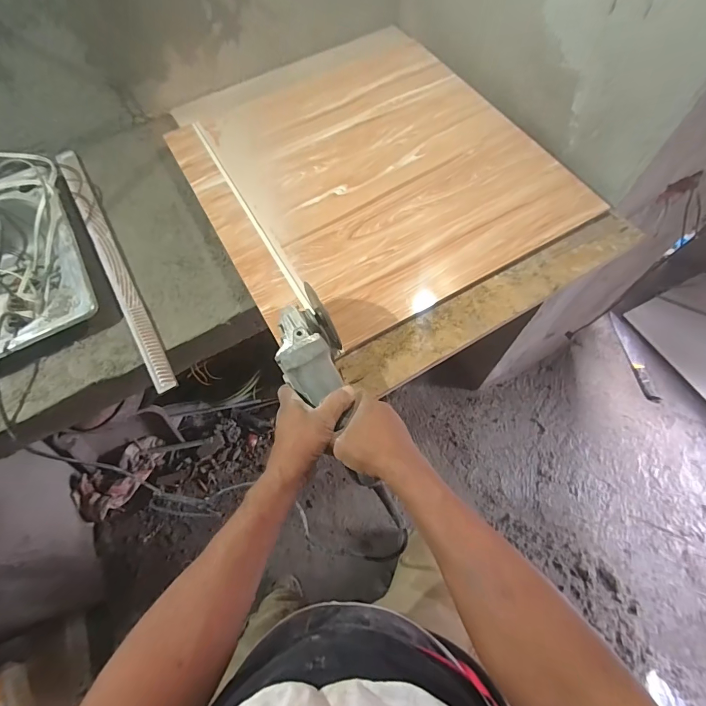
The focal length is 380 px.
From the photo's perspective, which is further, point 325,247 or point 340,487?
point 340,487

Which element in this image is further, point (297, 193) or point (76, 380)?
point (297, 193)

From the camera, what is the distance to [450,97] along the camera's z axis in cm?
79.6

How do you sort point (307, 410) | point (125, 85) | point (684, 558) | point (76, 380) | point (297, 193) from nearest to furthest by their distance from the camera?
point (307, 410)
point (76, 380)
point (297, 193)
point (125, 85)
point (684, 558)

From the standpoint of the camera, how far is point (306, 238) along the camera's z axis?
65.1 centimetres

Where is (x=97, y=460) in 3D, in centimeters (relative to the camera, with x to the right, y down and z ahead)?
(-94.5, 39.7, 141.7)

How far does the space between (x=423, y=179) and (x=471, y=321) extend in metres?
0.297

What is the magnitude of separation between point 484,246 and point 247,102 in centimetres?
60.5

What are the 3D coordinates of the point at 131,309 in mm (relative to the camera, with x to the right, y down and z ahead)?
(-367, -71, 634)

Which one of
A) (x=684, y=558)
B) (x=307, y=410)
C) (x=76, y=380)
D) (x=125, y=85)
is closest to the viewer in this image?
(x=307, y=410)

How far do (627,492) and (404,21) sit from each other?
1593 mm

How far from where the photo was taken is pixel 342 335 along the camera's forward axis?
22.10 inches

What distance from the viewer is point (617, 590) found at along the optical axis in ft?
3.970

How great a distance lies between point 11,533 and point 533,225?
1405 mm

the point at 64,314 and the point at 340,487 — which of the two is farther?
the point at 340,487

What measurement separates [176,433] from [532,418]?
1.374m

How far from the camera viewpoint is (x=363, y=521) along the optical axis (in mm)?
1330

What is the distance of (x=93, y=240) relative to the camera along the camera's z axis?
0.693 meters

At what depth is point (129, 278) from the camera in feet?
2.179

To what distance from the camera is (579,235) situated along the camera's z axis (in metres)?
0.642

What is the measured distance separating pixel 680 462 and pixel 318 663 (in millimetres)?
1653

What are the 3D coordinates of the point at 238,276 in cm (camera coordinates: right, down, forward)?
(-19.6, -13.0, 65.6)

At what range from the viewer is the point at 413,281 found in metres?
0.609
